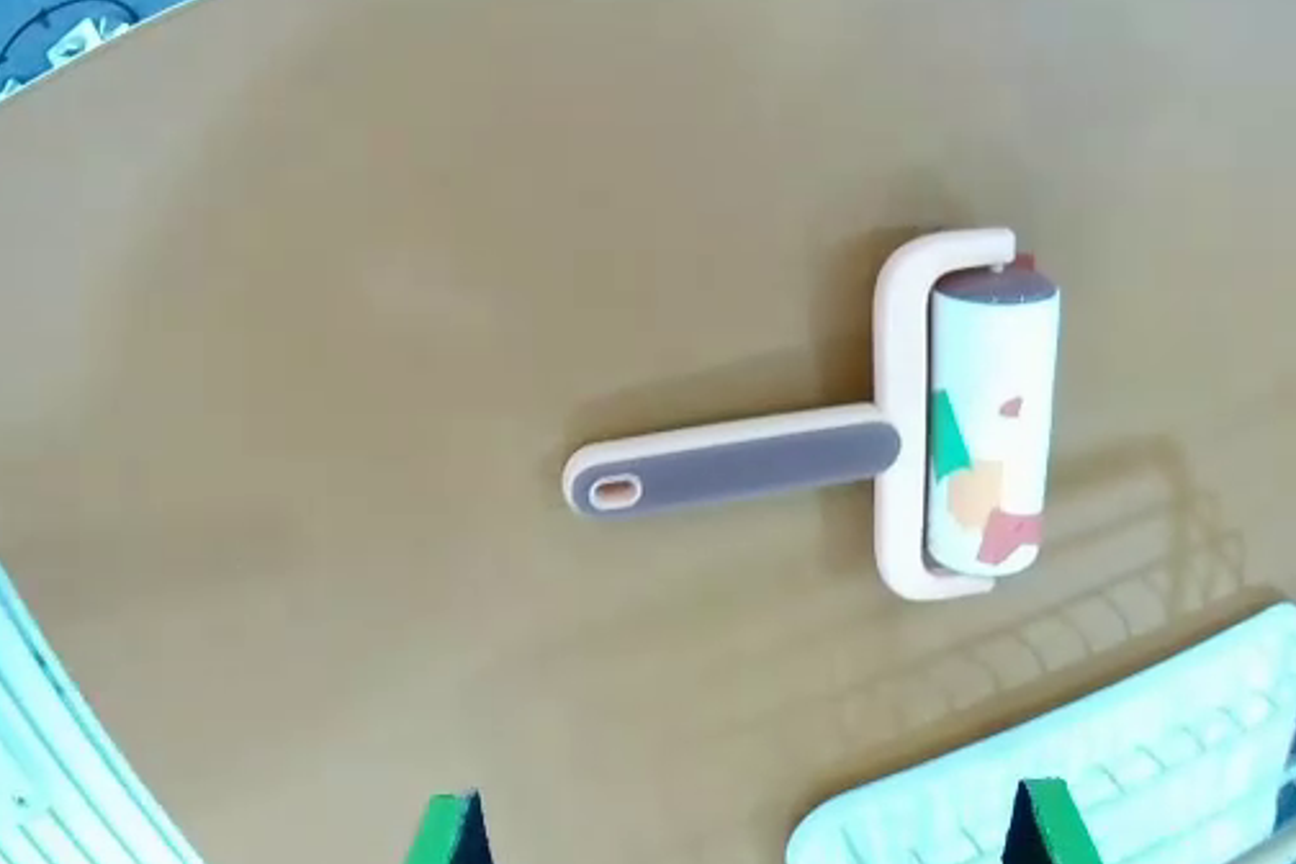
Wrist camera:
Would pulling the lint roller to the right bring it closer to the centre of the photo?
no

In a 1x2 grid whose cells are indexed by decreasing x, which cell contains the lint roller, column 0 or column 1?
column 0

